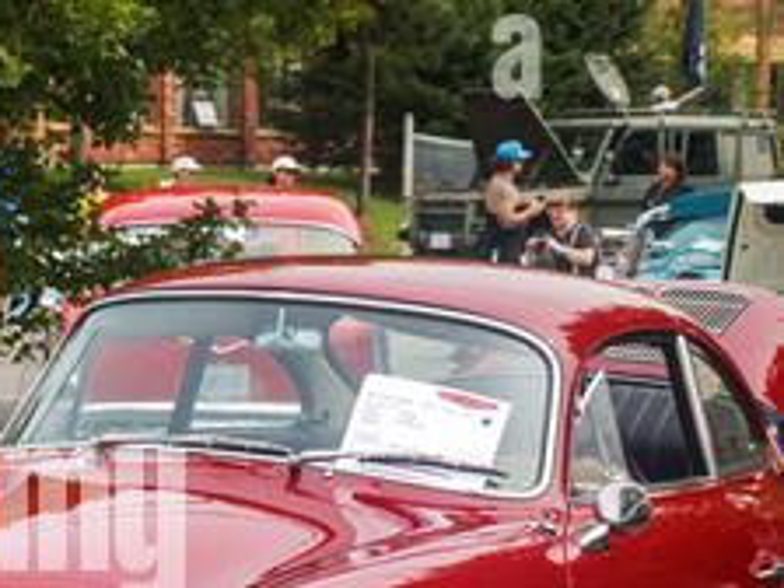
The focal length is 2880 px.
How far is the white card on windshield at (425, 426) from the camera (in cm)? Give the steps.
Endpoints: (350, 412), (505, 430)
Physical size ≈ 34.6 cm
Size in the image = sqrt((505 - 350)^2 + (430 - 412)^2) = 156 px
Depth = focal length * physical size / size in the image = 2880 * 34.6 / 156 = 638.8 cm
